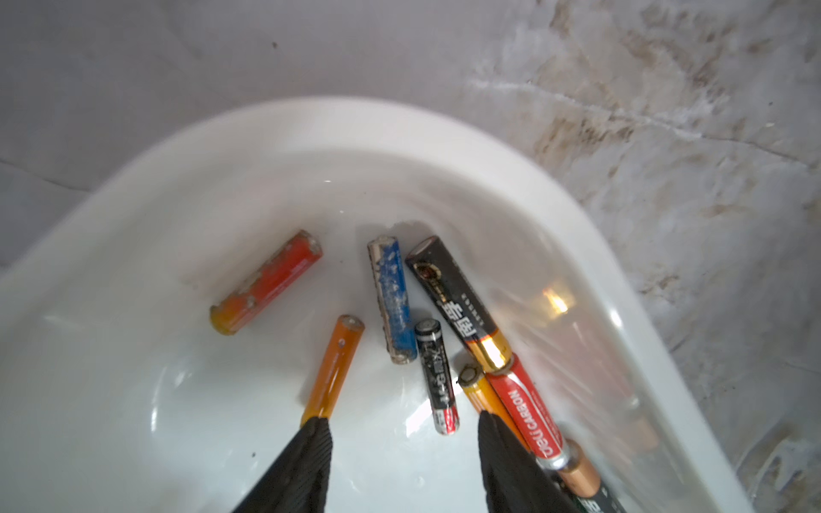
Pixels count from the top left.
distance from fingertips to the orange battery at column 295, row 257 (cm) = 7
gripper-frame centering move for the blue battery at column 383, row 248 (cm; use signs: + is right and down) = (-1, -5)
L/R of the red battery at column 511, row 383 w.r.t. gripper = right
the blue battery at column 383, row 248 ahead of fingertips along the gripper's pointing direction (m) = 0.03
